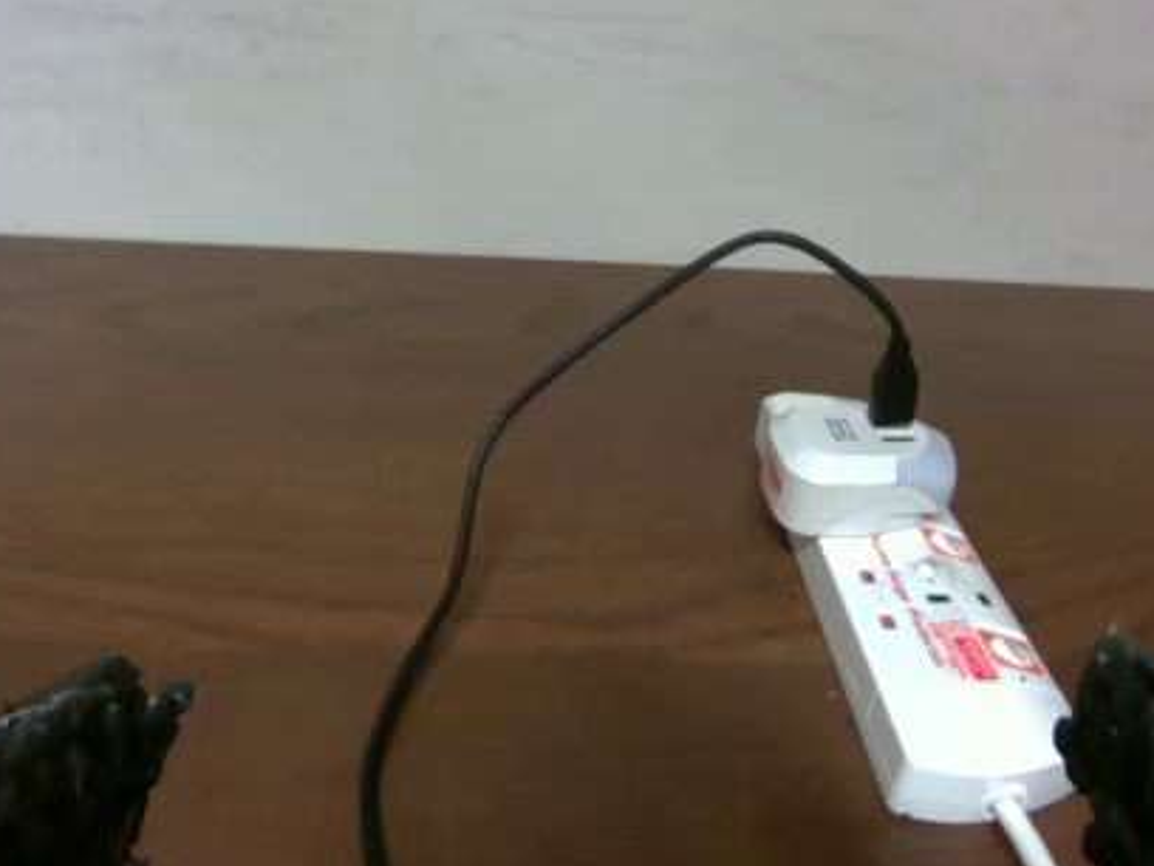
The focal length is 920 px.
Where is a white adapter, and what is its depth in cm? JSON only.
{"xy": [957, 703], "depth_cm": 27.6}
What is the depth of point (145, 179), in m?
0.585
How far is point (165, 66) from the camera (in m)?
0.550
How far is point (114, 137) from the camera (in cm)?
57.0
